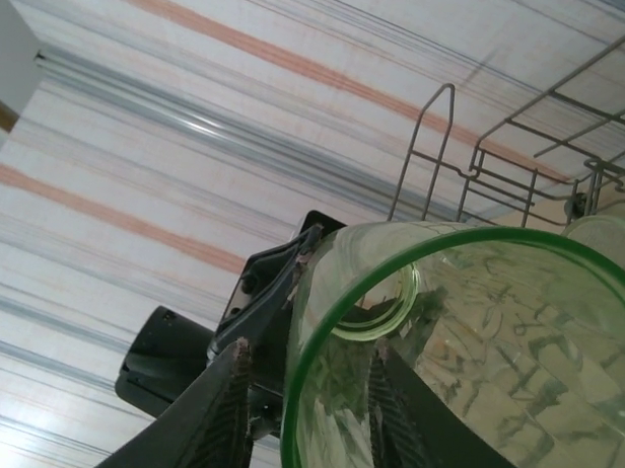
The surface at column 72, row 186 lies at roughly 78.9 cm from the camera.
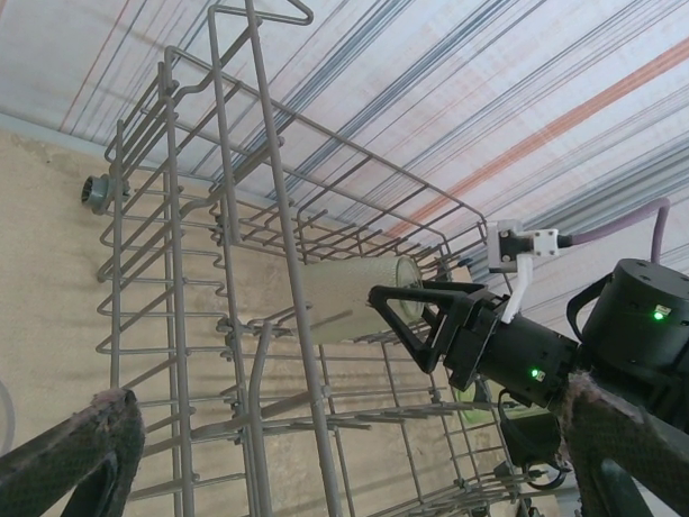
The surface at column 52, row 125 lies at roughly 41.3 cm from the camera.
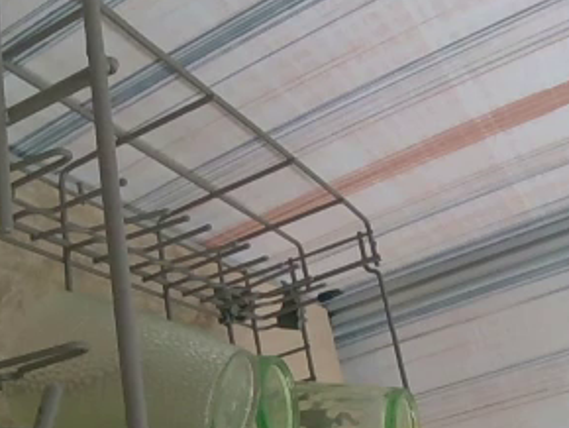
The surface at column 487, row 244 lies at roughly 95.7 cm from the camera.
